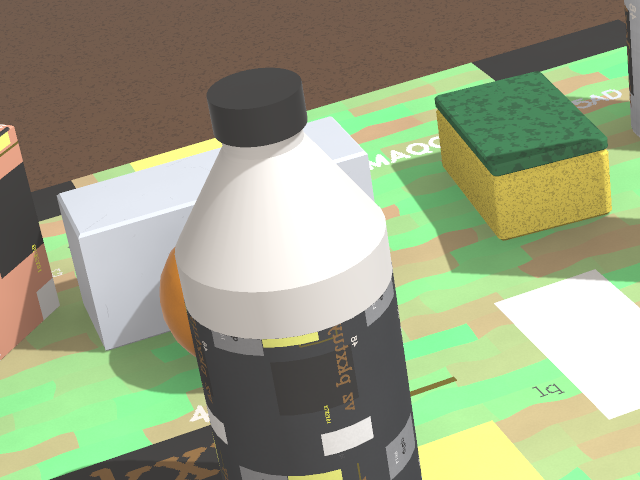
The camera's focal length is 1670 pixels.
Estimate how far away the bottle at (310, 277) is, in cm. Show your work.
Real size: about 6.8 cm
Opposite edges: (183, 295), (391, 266)
Size in the image = sqrt((391 - 183)^2 + (295 - 266)^2) = 210 px
Depth = focal length * real size / size in the image = 1670 * 6.8 / 210 = 54.1 cm
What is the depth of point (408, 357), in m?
0.69
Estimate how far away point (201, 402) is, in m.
0.69
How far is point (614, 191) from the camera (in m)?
0.79
